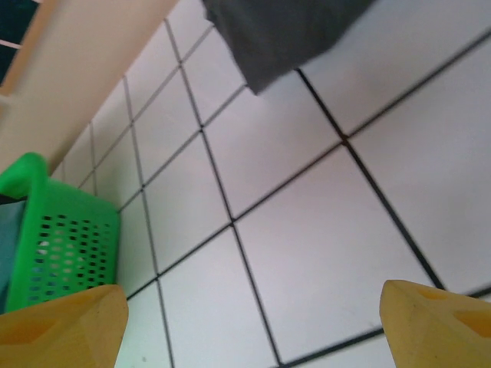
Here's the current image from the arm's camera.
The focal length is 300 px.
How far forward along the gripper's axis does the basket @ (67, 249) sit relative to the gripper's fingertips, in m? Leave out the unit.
0.151
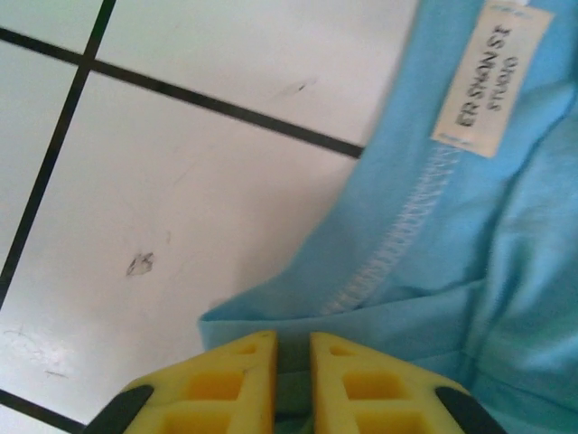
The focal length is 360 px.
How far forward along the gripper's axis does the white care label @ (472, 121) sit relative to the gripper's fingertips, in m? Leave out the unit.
0.029
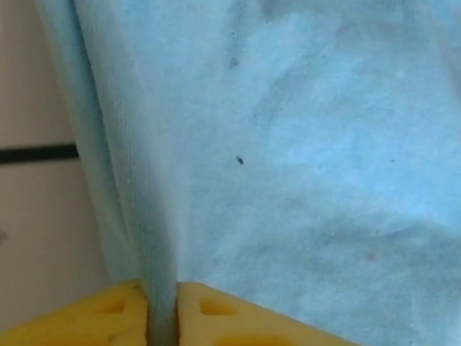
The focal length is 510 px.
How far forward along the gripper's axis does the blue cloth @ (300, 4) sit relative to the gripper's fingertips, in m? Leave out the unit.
0.075
